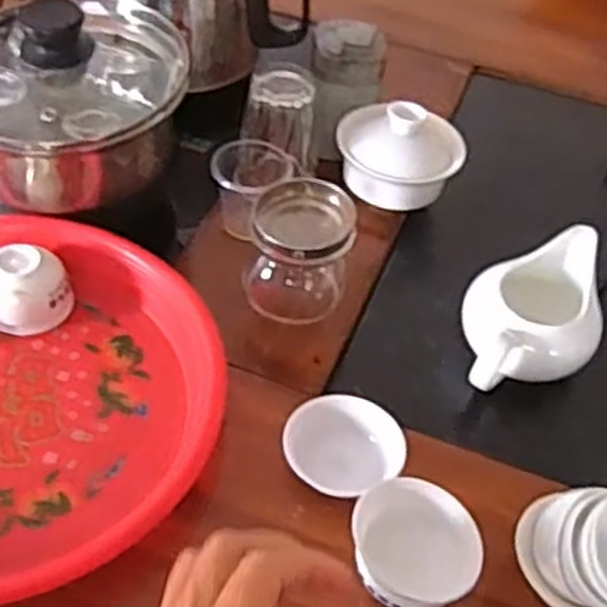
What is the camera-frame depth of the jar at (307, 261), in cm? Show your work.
Edge pixels: (301, 177), (301, 326)
Physical span parallel to the image plane ≈ 9.2 cm
Span in pixels = 326 - 177 = 149 px
Focal length ≈ 870 px
Distance = focal length · physical span / span in pixels = 870 · 9.2 / 149 = 53.7 cm
